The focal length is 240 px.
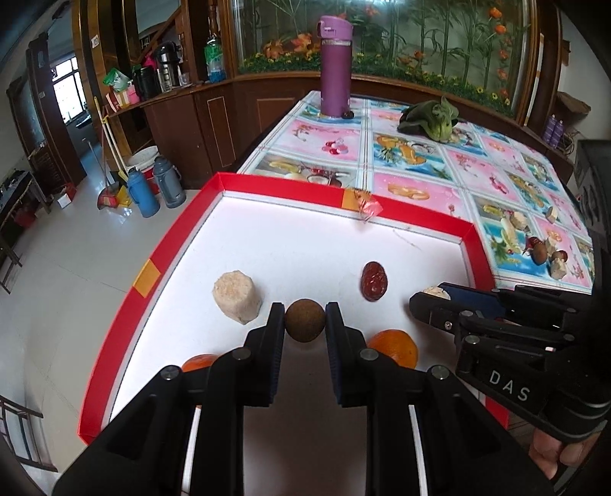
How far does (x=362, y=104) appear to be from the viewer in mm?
479

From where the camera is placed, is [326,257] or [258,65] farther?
[258,65]

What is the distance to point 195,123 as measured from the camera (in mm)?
1101

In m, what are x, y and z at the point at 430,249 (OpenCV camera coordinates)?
(0.116, -0.002, 0.192)

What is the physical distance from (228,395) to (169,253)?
14.3 cm

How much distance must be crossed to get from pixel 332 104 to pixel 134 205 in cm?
172.6

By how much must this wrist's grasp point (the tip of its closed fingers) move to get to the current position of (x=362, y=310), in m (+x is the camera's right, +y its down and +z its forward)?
(0.041, 0.005, 0.024)

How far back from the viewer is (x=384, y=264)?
0.589 feet

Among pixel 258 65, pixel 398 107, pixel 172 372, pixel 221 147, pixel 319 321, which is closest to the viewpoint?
pixel 172 372

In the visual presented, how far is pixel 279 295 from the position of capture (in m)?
0.16

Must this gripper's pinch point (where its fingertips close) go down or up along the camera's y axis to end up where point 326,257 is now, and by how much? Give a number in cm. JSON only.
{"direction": "up", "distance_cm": 3.0}

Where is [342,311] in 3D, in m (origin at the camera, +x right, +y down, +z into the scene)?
(0.027, 0.040, 0.154)

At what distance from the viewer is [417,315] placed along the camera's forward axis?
137mm

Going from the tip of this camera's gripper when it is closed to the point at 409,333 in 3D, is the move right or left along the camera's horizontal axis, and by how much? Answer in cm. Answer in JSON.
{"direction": "right", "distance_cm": 7.3}

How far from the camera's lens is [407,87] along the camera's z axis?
89.0 cm

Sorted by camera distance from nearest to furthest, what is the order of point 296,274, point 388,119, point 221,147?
point 296,274, point 388,119, point 221,147

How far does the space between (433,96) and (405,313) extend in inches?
50.67

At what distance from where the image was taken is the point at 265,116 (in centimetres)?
118.0

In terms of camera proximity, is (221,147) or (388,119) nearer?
(388,119)

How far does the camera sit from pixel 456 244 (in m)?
0.20

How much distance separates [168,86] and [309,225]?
1628 mm

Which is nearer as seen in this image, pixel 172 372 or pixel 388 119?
pixel 172 372

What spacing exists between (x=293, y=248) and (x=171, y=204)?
1498 millimetres

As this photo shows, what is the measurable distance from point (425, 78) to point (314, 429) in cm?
144.6

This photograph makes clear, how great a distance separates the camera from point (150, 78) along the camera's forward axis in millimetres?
903

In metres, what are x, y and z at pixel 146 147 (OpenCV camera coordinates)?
(-1.250, -0.833, 1.438)

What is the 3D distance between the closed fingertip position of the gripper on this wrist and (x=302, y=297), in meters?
0.03
